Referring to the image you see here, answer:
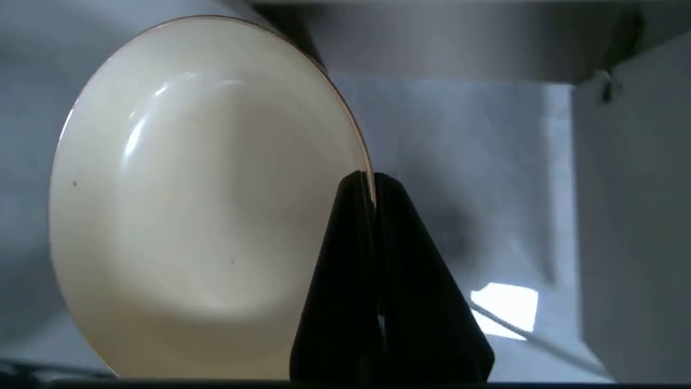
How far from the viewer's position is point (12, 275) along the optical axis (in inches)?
21.61

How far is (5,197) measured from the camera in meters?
0.555

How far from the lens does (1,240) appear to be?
553 mm

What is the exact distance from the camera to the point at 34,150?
0.567 meters

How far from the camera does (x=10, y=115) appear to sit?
1.790 ft

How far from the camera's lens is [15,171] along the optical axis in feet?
1.834

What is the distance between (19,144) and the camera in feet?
1.842
